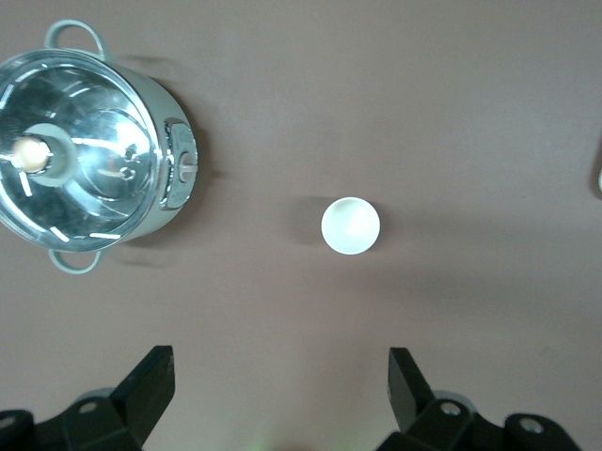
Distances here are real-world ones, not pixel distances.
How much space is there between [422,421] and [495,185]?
1.728 feet

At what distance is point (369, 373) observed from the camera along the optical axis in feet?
2.018

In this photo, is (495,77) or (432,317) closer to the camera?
(495,77)

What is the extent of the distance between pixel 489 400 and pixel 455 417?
2.047ft

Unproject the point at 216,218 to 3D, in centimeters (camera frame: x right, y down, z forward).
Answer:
(-13.9, -1.8, 58.3)

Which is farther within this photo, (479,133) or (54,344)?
(54,344)

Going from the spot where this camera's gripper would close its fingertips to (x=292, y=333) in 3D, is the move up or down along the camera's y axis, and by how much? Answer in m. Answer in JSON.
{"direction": "down", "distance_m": 0.111}

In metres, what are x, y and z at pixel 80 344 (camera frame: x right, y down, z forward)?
(-0.396, 0.204, 0.641)

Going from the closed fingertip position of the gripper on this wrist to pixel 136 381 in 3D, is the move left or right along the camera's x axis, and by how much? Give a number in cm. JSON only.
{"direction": "left", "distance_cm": 4.6}

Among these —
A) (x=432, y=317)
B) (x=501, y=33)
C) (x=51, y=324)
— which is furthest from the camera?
(x=51, y=324)

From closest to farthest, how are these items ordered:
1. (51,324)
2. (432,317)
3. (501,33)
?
(501,33)
(432,317)
(51,324)

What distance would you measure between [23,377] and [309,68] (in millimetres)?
738

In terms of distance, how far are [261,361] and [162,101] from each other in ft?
1.433

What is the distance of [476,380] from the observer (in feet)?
1.982

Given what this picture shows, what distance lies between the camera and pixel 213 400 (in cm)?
64.5

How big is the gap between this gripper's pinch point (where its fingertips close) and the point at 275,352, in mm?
481

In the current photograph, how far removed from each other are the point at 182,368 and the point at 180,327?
0.079 m

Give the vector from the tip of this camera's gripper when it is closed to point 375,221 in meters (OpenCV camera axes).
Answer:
(0.109, -0.074, 0.338)

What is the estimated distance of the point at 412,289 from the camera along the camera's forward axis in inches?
22.97

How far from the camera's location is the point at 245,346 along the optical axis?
62.1 cm

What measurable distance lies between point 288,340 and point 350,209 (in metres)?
0.251

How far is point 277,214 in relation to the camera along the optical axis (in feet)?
1.890

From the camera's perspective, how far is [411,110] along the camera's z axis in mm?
533

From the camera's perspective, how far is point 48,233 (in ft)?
1.567

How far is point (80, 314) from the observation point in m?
0.630

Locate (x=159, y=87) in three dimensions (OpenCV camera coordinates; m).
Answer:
(-0.200, -0.196, 0.501)
